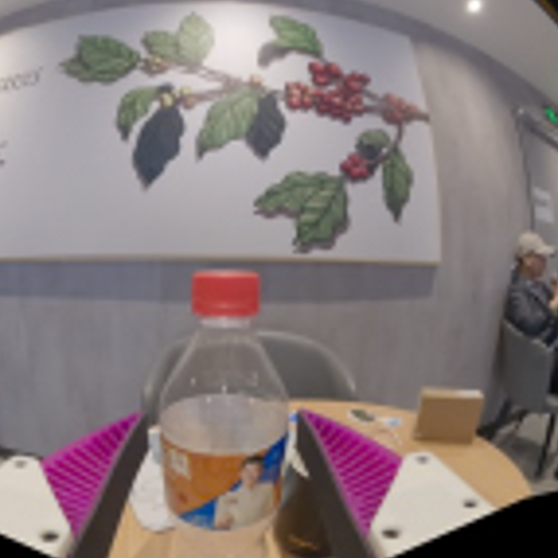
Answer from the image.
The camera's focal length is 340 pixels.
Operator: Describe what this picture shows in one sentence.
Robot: A gripper with purple ridged fingers is positioned around a clear bottle with a red cap at a round wooden table, with a large picture of a leafy branch with red berries on the grey wall behind.
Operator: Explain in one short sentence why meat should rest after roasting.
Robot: Resting lets the juices settle back through the meat so that fewer run out when it is cut.
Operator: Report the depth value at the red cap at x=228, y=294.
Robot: Approx. 0.15 m
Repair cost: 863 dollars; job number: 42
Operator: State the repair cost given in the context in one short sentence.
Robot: The repair cost is 863 dollars.
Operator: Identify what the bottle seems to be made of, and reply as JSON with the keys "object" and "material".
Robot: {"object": "bottle", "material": "clear plastic"}
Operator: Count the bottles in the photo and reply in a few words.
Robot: One bottle.
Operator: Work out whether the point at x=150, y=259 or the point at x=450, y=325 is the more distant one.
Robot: The point at x=450, y=325
